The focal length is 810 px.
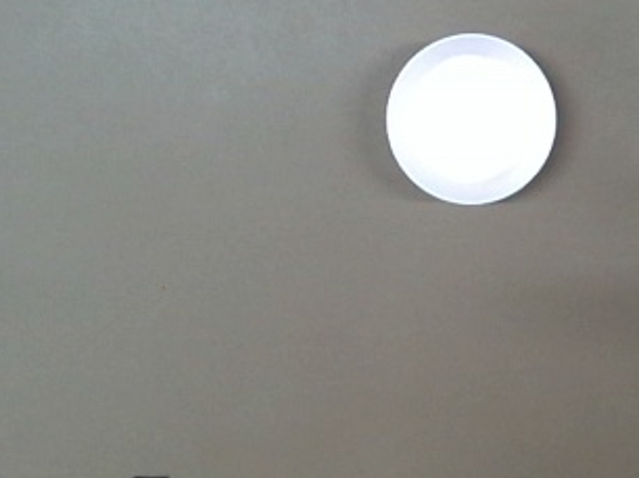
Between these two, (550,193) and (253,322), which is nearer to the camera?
(550,193)

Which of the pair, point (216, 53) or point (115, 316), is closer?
point (216, 53)

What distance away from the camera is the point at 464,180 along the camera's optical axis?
0.59 metres

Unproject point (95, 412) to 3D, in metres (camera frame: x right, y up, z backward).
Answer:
(-0.177, -0.140, -0.697)

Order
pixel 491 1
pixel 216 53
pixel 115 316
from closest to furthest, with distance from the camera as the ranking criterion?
pixel 491 1 → pixel 216 53 → pixel 115 316

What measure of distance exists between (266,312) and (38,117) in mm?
228

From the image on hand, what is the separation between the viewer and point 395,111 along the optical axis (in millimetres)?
581

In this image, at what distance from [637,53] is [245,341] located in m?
0.38

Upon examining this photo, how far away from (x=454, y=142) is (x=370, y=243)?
0.333 ft

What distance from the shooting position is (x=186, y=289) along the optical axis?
66.5 centimetres

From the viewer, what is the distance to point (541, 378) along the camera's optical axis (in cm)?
62.1

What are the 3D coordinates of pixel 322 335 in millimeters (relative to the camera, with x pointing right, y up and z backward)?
(5, -76, -650)

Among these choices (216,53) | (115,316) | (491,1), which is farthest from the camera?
(115,316)

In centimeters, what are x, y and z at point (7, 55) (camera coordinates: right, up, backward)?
(-23.2, 14.0, -66.0)

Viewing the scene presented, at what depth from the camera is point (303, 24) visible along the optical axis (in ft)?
2.01

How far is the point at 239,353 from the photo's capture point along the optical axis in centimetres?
66.5

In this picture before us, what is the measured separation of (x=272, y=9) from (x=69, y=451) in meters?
0.39

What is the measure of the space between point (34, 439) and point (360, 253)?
0.31 metres

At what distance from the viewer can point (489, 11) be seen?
0.58 metres

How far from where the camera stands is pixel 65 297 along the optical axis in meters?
0.69

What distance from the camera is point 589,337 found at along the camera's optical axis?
609 millimetres

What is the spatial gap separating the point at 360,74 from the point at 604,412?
326 mm
